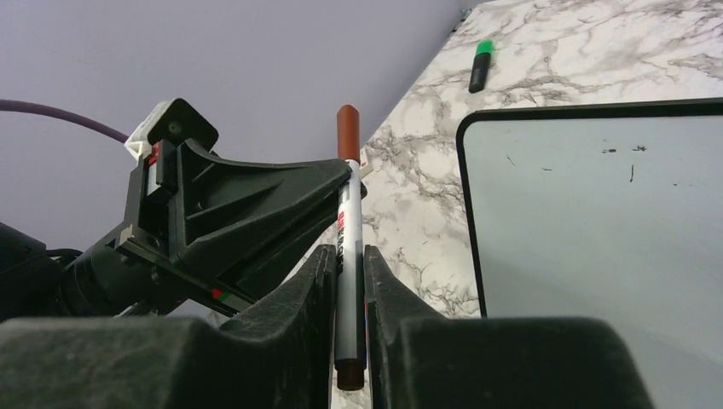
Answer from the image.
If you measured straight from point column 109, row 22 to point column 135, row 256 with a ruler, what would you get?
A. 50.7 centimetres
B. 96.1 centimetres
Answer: A. 50.7 centimetres
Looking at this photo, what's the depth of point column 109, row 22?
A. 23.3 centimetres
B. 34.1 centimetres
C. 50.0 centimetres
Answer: C. 50.0 centimetres
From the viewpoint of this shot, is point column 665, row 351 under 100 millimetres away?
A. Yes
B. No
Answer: B. No
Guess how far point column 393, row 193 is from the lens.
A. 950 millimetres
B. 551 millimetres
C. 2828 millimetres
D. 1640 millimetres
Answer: B. 551 millimetres
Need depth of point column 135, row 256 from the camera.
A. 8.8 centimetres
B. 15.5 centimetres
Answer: B. 15.5 centimetres
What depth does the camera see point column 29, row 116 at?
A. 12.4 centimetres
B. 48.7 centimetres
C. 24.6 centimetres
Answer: B. 48.7 centimetres
